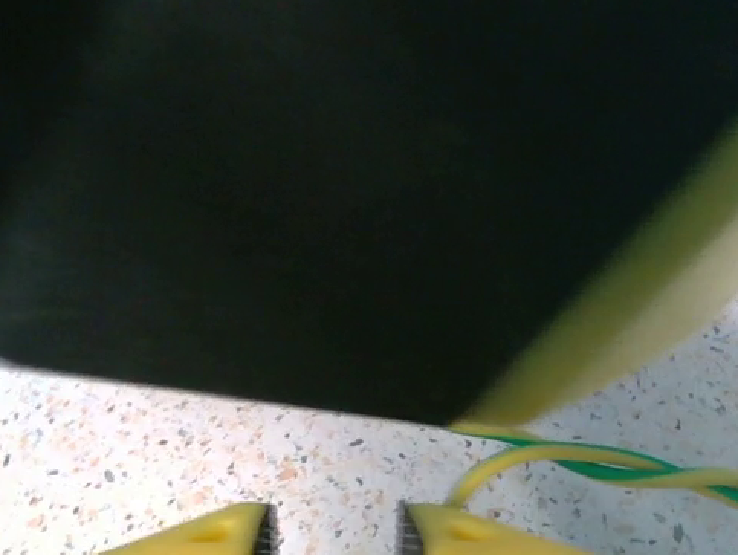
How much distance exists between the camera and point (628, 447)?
188mm

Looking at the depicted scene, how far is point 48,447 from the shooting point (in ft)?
0.630

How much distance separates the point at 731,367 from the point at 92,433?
0.707 feet

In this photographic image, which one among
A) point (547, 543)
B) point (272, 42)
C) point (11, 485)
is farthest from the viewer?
point (11, 485)

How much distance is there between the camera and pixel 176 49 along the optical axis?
1.14 inches

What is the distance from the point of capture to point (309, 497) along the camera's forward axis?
18.1cm

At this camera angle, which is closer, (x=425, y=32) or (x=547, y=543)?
(x=425, y=32)

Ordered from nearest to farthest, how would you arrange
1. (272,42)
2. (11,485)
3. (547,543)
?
(272,42), (547,543), (11,485)

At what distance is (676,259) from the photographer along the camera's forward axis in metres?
0.037

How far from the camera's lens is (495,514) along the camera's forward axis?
0.581ft

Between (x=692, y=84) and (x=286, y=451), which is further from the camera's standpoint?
(x=286, y=451)

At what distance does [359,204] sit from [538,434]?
0.176 m

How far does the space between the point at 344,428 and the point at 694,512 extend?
0.348ft

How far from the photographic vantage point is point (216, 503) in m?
0.180

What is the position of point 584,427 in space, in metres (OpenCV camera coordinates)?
(0.068, 0.048, 0.193)

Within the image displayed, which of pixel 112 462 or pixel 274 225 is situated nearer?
pixel 274 225

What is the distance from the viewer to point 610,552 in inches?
6.70

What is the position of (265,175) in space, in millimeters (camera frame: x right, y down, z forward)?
(-6, -5, 32)

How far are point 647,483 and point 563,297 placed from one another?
17.3 centimetres

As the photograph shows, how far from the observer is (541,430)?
19.3cm

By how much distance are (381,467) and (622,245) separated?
0.535 ft

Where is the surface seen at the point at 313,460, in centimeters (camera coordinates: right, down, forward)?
(-1.8, 5.9, 18.8)
